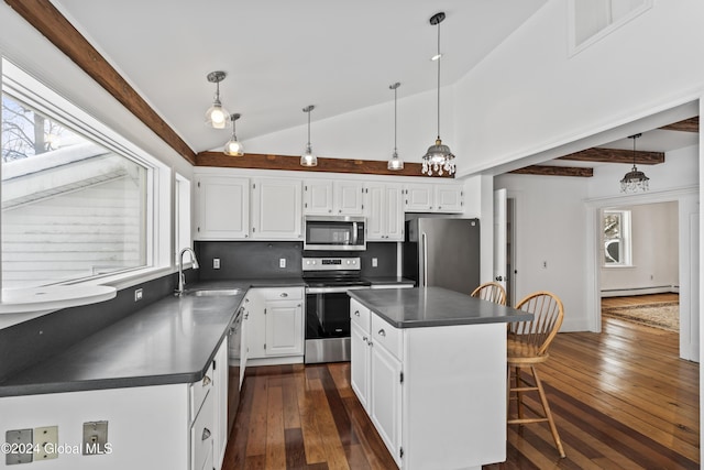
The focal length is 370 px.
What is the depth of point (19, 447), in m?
1.21
